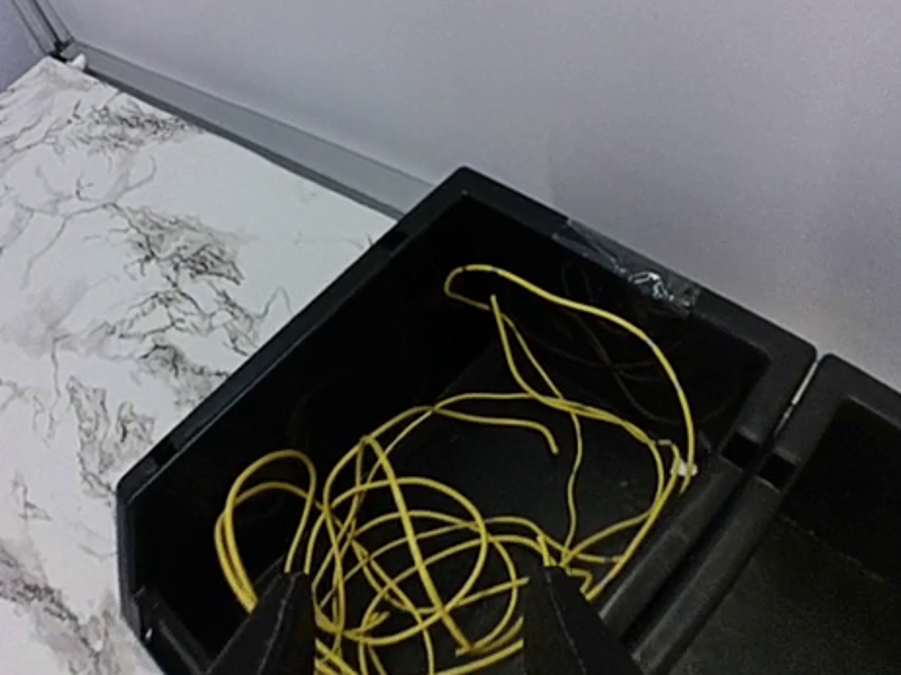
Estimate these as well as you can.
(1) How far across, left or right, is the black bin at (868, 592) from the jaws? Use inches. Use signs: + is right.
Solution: +5.5
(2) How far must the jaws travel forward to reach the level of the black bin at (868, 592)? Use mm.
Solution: 35
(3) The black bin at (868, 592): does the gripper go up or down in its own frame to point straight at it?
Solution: down
